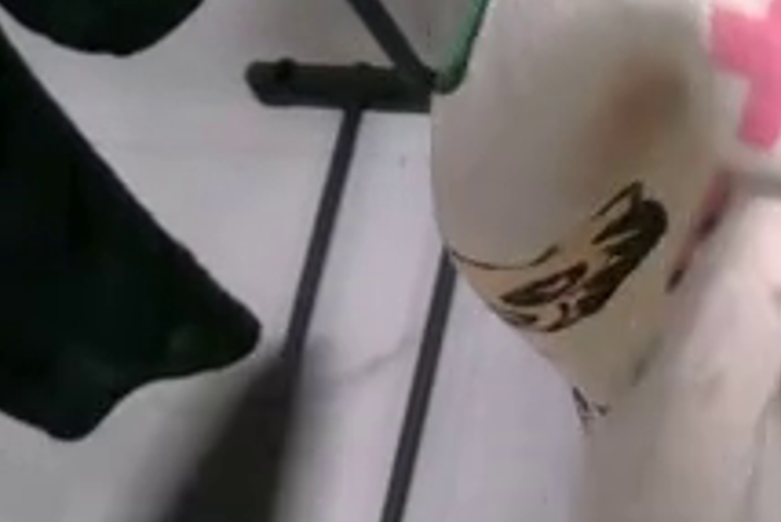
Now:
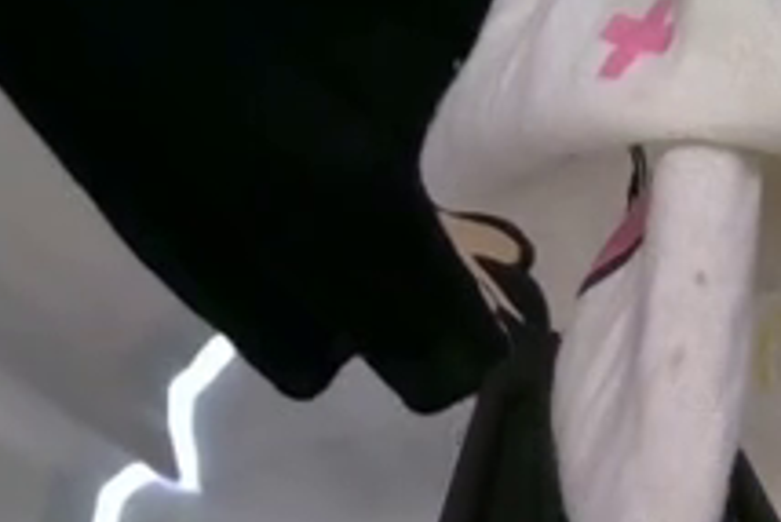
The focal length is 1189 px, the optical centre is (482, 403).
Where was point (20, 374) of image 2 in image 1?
out of view
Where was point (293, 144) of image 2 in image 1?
out of view
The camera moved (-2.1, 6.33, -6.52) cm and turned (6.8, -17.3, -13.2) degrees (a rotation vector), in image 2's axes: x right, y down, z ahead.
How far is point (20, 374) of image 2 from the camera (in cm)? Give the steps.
Same point in image 1: out of view, so can't triangulate
Depth ≈ 147.7 cm
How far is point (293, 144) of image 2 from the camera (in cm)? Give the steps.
Same point in image 1: out of view, so can't triangulate
Depth ≈ 64.5 cm
